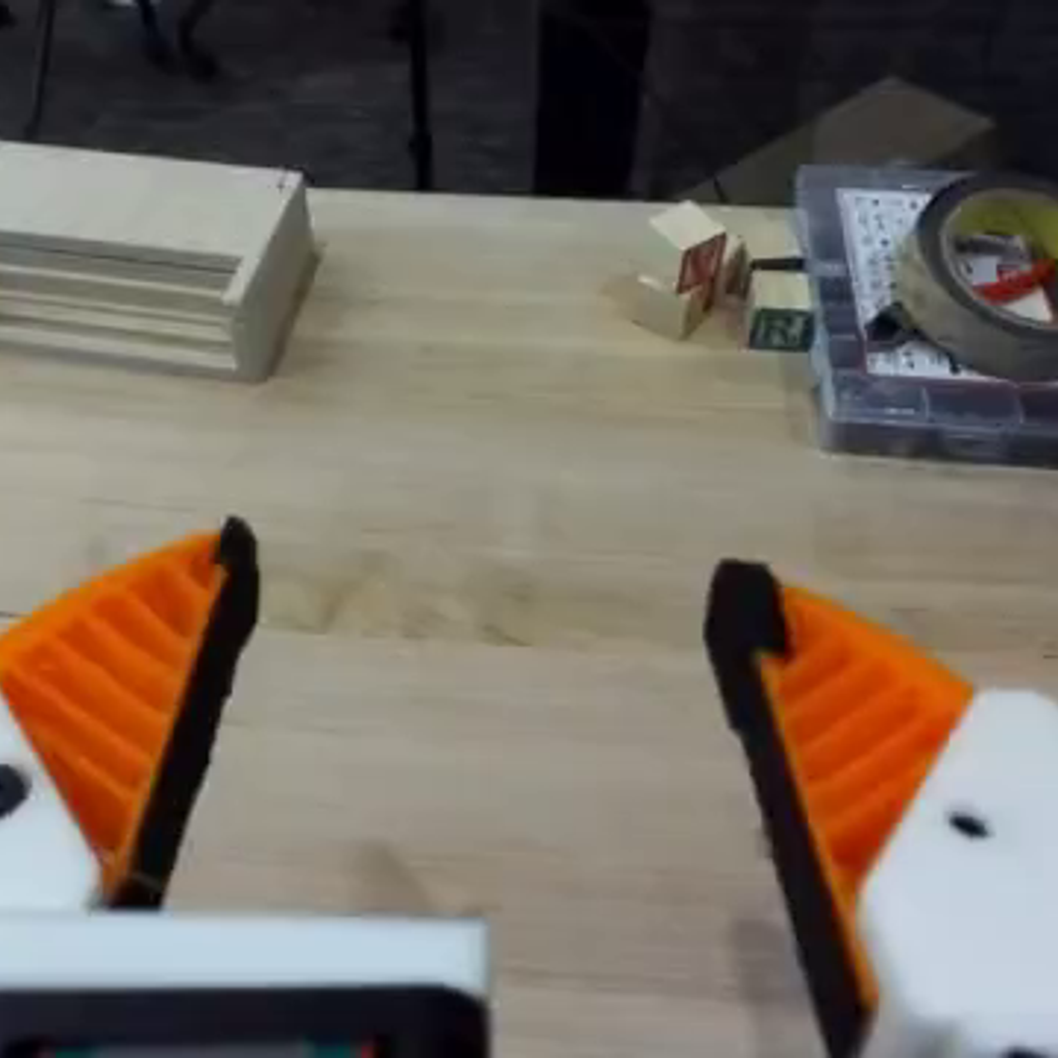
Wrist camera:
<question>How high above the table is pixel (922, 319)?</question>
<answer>4.8 cm</answer>
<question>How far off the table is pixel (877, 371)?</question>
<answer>3.4 cm</answer>
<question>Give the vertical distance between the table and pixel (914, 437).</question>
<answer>1.8 cm</answer>
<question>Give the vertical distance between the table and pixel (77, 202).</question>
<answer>5.3 cm</answer>
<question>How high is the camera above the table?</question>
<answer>39.8 cm</answer>
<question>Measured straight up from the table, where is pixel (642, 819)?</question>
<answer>0.0 cm</answer>
